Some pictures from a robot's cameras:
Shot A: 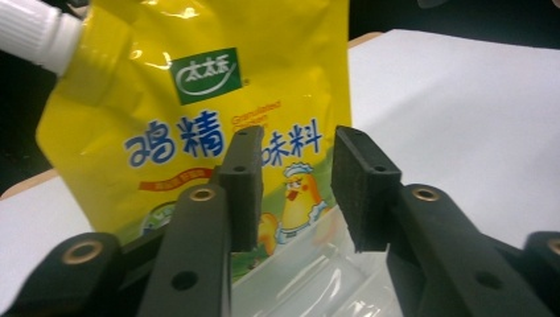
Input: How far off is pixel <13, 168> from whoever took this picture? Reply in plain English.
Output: Pixel <13, 168> sits 117.6 cm from the camera.
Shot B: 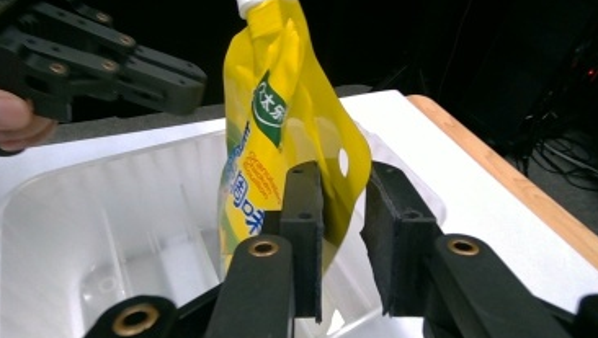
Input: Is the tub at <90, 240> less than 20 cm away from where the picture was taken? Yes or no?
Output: No.
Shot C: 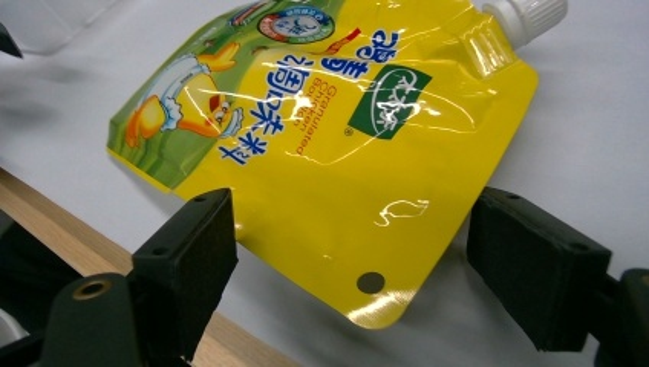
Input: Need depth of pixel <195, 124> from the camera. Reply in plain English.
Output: The distance from the camera to pixel <195, 124> is 15.6 cm.
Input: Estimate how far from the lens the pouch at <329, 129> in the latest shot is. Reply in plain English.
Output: The pouch at <329, 129> in the latest shot appears at a camera distance of 13.0 cm.
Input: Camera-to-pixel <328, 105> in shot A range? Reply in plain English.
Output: Judging by eye, pixel <328, 105> in shot A is 16.1 cm from the camera.
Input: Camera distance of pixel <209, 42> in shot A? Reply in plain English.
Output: Judging by eye, pixel <209, 42> in shot A is 12.6 cm from the camera.
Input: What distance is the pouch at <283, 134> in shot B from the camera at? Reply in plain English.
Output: The distance between the lens and the pouch at <283, 134> in shot B is 12.8 cm.
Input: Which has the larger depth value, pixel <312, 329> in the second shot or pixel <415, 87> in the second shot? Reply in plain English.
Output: When pixel <312, 329> in the second shot and pixel <415, 87> in the second shot are compared by camera distance, the farther is pixel <415, 87> in the second shot.
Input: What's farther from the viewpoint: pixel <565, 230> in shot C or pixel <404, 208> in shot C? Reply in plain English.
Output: From the camera's viewpoint, the farther of pixel <565, 230> in shot C and pixel <404, 208> in shot C is pixel <404, 208> in shot C.
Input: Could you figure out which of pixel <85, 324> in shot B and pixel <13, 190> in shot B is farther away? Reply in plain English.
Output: Between pixel <85, 324> in shot B and pixel <13, 190> in shot B, the one lying at greater depth is pixel <85, 324> in shot B.
